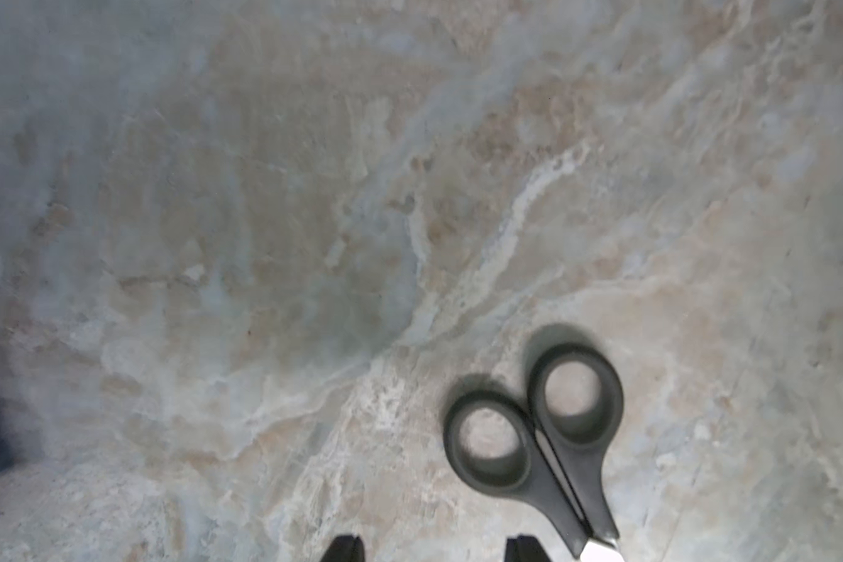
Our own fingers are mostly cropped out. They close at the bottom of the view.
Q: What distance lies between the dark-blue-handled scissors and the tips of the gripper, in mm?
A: About 66 millimetres
